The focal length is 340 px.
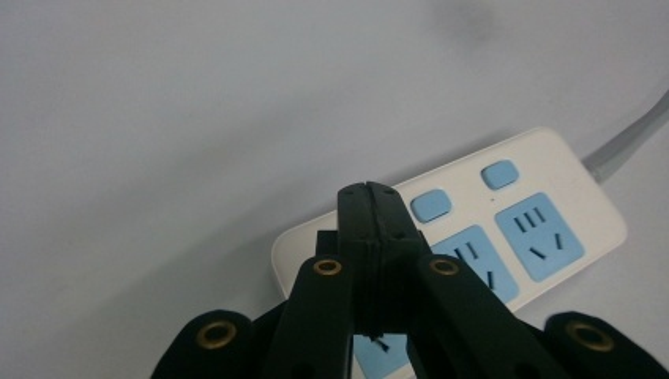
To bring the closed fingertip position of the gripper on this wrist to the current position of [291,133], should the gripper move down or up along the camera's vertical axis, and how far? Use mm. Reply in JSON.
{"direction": "up", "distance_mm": 37}

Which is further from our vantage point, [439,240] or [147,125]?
[147,125]

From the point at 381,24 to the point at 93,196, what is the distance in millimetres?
200

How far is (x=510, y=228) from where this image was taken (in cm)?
15.5

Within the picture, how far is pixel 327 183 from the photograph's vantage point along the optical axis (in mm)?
182

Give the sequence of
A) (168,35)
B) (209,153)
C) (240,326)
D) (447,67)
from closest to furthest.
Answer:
(240,326), (209,153), (168,35), (447,67)

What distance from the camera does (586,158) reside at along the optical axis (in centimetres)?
21.6

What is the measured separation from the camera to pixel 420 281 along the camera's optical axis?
0.228 feet

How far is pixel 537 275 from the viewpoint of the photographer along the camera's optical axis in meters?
0.15

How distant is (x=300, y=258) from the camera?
13.8 centimetres

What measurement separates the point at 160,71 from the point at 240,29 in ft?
0.18

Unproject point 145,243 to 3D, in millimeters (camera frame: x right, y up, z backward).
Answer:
(-86, -25, -157)

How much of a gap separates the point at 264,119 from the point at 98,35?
108 mm

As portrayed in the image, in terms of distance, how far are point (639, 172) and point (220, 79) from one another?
26.9cm

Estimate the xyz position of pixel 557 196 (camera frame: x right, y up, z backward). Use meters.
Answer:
(0.110, -0.004, -0.166)

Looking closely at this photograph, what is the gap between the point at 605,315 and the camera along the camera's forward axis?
0.18 meters

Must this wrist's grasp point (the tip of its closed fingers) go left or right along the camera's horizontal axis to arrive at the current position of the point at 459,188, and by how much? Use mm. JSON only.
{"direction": "right", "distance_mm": 49}

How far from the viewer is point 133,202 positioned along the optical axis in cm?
16.3

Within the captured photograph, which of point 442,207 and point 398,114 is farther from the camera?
point 398,114

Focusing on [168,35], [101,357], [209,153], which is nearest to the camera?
[101,357]

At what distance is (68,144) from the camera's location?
0.17 metres

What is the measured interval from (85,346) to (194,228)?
6.2cm

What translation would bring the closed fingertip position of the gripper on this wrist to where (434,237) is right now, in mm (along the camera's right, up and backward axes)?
(33, -14, -35)

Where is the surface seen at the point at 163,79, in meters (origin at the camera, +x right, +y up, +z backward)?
(-0.095, 0.061, -0.191)

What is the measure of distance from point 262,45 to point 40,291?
169 mm

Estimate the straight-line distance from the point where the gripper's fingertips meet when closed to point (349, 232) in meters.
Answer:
0.03
